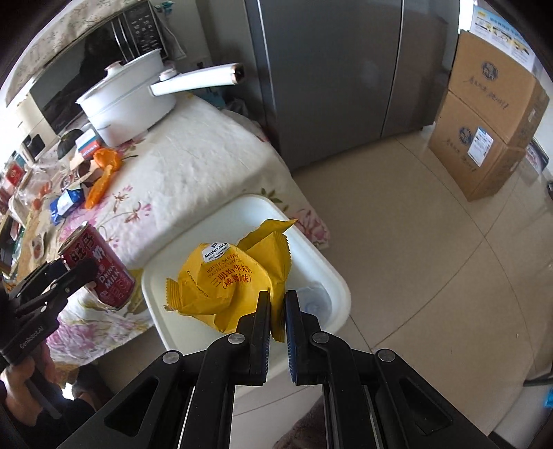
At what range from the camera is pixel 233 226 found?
31.6 cm

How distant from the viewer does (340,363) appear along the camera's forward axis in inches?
2.46

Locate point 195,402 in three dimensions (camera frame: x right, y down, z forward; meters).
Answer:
(-0.024, 0.045, 0.045)

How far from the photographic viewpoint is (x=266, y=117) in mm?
481

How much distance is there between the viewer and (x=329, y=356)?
6.7 centimetres

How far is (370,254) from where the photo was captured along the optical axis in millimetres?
512

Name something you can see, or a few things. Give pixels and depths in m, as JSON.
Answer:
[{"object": "white bin", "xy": [331, 273], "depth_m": 0.237}, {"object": "yellow wrapper", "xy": [228, 279], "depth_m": 0.141}]

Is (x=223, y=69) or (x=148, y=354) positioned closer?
(x=223, y=69)

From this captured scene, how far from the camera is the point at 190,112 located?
0.38 m

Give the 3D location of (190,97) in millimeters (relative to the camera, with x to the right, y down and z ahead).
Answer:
(-227, -379, 424)

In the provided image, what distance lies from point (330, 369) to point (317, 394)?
447mm

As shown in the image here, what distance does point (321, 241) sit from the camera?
1.448 feet

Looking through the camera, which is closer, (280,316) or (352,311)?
(280,316)

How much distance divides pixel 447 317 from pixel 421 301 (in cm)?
10.3

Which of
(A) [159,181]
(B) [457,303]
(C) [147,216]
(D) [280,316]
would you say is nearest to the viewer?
(D) [280,316]

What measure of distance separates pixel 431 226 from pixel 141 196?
0.72 meters

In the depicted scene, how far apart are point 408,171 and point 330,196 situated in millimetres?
333

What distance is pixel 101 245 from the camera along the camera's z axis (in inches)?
5.41
